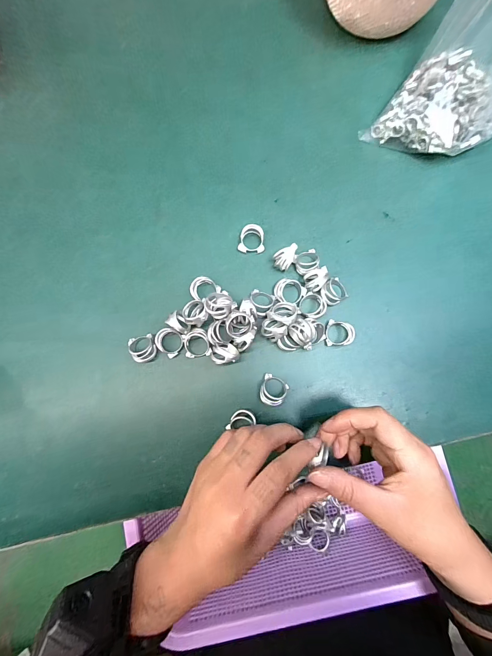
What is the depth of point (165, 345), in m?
0.255
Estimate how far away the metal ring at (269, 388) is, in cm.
25.1
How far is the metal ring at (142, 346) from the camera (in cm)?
26.4
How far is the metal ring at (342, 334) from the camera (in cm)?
25.6
